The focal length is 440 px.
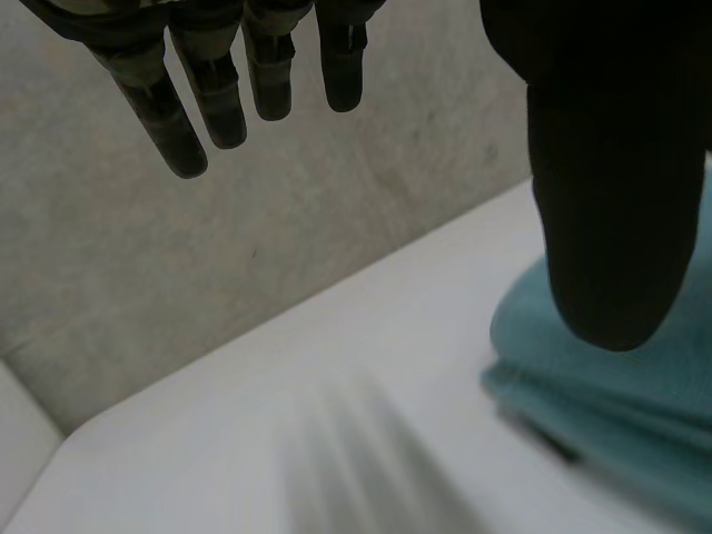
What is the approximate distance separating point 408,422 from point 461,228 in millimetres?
413

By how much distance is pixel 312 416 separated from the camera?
38.5cm

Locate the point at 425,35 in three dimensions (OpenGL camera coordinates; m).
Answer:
(0.104, 0.358, -0.659)

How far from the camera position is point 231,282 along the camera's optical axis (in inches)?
25.44

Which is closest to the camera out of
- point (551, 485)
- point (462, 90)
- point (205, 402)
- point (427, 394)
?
point (551, 485)

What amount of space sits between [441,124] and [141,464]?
60.9cm

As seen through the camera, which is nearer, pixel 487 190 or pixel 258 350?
pixel 258 350

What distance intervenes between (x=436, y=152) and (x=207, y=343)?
0.462 m

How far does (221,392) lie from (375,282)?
0.251m

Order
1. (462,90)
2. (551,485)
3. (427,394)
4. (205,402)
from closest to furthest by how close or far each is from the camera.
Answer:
(551,485) → (427,394) → (205,402) → (462,90)

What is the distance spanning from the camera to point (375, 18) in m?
0.635

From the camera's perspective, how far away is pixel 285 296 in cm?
67.2

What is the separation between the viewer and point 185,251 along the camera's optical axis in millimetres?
621

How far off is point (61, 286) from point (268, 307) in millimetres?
279

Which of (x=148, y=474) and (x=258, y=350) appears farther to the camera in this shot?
(x=258, y=350)

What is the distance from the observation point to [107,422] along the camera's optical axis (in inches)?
22.67

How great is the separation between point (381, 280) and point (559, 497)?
420mm

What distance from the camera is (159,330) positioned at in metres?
0.631

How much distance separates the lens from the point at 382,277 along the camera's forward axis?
62.8 centimetres

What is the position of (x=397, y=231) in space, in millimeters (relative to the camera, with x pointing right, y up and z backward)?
(65, 62, -704)

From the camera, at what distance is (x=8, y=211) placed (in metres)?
0.553

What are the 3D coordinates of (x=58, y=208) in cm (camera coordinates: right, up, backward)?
(-39.2, 8.2, -56.8)

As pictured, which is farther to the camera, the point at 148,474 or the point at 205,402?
the point at 205,402
